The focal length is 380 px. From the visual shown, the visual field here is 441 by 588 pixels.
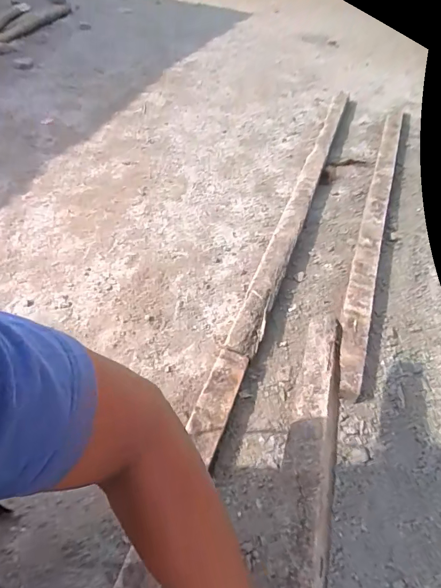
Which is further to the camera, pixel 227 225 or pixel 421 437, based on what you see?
pixel 227 225

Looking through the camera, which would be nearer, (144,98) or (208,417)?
(208,417)

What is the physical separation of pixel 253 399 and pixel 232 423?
2.51 inches

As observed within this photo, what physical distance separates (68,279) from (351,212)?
0.79 metres

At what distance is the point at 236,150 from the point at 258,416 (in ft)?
3.13

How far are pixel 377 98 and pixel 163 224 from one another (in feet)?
3.93

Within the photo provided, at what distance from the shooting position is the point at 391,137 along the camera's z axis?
1388 millimetres

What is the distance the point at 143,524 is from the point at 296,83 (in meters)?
1.96

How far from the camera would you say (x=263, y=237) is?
100.7cm

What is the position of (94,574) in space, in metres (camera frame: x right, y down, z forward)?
(-0.169, 0.377, 0.514)

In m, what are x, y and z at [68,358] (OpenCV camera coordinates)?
(-0.085, 0.036, 0.213)

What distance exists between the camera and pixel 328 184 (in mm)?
1192

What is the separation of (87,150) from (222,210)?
1.782 feet

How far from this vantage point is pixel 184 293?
0.87m

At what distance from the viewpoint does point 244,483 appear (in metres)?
0.60

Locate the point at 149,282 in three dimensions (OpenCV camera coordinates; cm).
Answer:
(-16.5, -2.7, 88.5)

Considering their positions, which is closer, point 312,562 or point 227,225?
point 312,562

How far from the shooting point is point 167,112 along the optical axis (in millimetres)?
1543

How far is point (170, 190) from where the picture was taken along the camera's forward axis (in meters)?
1.14

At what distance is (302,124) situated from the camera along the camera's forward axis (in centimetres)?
147.8

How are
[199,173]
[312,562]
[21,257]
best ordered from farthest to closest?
1. [199,173]
2. [21,257]
3. [312,562]

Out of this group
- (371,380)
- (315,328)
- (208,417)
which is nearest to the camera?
(315,328)

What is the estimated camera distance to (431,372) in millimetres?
752
